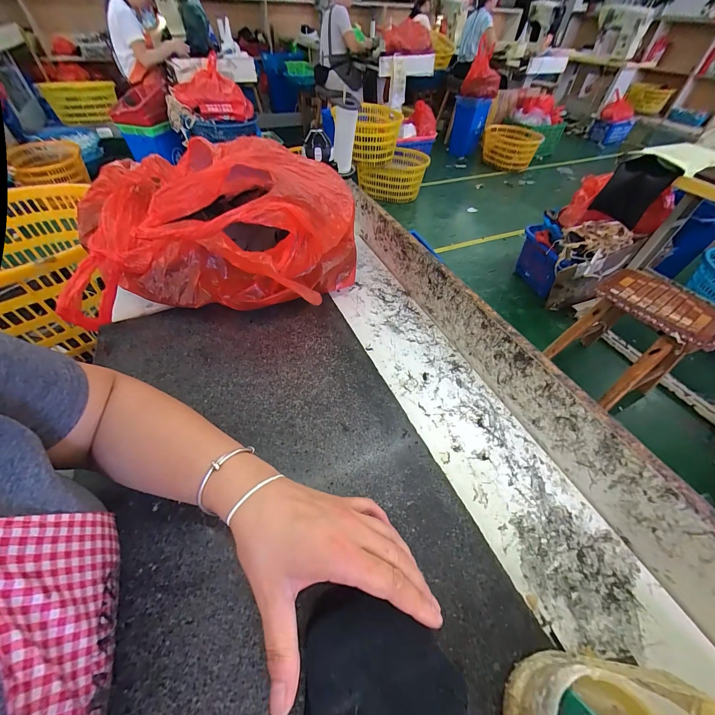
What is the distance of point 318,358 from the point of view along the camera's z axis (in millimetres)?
474

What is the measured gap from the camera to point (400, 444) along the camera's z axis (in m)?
0.39

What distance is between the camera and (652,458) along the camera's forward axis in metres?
0.31

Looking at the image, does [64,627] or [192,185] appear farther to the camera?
[192,185]

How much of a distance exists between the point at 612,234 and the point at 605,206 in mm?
129

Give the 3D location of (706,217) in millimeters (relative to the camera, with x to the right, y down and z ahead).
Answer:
(1562, -629, 1384)

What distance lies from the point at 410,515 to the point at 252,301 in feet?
1.23

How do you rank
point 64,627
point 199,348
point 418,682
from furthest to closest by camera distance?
point 199,348
point 418,682
point 64,627

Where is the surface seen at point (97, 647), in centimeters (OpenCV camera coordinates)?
(-16.6, 18.5, 19.7)

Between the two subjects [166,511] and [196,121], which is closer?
[166,511]

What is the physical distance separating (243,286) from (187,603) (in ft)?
1.33

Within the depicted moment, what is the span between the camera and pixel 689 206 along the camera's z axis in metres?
1.27

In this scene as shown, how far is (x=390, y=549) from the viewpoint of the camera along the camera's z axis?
0.779 feet

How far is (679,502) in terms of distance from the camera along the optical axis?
0.29 meters

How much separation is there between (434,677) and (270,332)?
0.44 m

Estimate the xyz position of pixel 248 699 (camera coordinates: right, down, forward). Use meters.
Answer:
(-0.086, 0.271, 0.245)

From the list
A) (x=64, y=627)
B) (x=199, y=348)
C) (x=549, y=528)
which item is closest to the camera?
(x=64, y=627)

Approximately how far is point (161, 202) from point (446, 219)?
2.41 meters

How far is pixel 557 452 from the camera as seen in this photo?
15.53 inches

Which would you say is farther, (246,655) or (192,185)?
(192,185)

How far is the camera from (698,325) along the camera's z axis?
3.153 ft

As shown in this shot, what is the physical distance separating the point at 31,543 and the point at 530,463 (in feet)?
1.54

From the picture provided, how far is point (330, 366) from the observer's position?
46.4 cm
